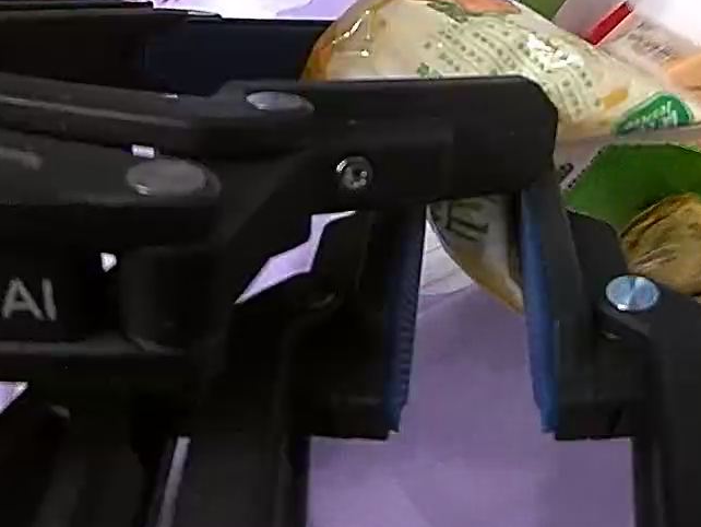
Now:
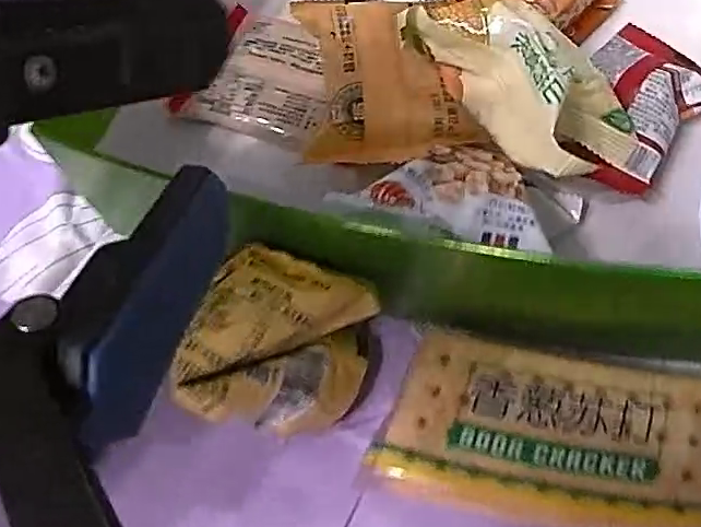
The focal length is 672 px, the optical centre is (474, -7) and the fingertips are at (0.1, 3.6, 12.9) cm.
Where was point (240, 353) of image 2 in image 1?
[688, 282]
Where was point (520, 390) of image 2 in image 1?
out of view
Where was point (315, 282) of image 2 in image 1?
out of view
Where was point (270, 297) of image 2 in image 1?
out of view
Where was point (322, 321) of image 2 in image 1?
out of view
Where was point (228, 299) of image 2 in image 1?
[671, 238]
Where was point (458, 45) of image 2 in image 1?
out of view
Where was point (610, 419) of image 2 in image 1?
out of view
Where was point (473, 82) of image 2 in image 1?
out of view
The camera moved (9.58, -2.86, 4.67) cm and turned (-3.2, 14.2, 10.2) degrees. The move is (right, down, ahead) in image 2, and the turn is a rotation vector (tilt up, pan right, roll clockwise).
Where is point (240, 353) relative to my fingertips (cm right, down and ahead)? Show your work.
In image 1: (688, 282)
Lens distortion: too large to triangulate
Estimated depth ≈ 15.8 cm
Right of the camera ≈ -6.5 cm
Down from the camera ≈ 9.9 cm
Offset = (right, down, depth) - fingertips = (-6.5, 9.9, 15.8) - (0.1, 3.6, 12.9) = (-6.6, 6.3, 2.9) cm
Between the fingers? no
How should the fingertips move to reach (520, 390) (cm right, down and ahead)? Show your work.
In image 1: out of view, so can't triangulate
Estimated depth ≈ 17.8 cm
Right of the camera ≈ 1.4 cm
Down from the camera ≈ 12.0 cm
Offset = (right, down, depth) - fingertips = (1.4, 12.0, 17.8) - (0.1, 3.6, 12.9) = (1.3, 8.4, 4.9) cm
Between the fingers? no
